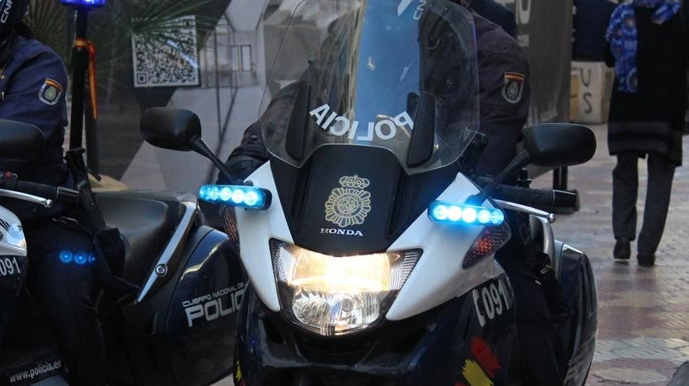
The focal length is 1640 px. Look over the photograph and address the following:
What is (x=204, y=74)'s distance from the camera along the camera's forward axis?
36.0 feet

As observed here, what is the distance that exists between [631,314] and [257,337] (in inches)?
217

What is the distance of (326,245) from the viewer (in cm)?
346

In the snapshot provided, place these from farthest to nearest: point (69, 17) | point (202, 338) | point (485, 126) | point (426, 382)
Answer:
point (69, 17) → point (202, 338) → point (485, 126) → point (426, 382)

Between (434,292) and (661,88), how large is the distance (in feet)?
23.5

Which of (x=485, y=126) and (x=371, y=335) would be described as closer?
(x=371, y=335)

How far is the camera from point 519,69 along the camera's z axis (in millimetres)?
4325

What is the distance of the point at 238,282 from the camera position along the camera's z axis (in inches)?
207

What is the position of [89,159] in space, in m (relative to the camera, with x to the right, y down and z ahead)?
(-1.53, -0.20, 9.78)

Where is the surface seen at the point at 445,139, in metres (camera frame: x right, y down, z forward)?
(0.23, -0.12, 3.70)

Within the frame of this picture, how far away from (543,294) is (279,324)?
92cm

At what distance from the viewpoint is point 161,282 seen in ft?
16.5

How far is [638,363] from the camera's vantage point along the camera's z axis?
7.54 meters

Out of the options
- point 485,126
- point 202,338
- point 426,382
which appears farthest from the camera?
point 202,338

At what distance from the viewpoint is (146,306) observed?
16.4ft

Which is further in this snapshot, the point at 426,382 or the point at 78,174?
the point at 78,174

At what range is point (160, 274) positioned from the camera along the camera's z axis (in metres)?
5.04

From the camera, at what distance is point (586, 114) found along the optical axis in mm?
21259

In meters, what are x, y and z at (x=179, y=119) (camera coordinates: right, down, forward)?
(-0.39, -0.17, 3.83)

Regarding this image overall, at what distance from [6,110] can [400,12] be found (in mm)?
1295

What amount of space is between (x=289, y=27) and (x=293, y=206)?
2.19 feet

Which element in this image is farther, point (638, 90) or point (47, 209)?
point (638, 90)

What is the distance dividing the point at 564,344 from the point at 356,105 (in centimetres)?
121
